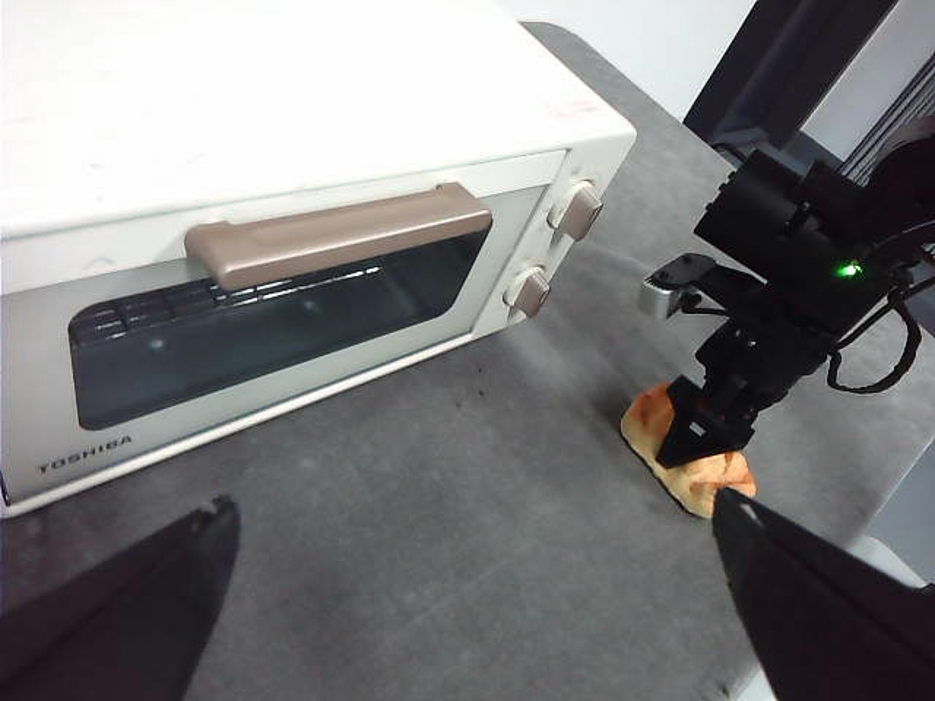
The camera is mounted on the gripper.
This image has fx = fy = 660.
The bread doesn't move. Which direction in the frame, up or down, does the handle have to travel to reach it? down
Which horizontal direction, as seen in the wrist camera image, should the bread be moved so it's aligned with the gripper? left
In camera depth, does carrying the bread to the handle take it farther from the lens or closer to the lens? closer
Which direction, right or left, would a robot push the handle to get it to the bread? right
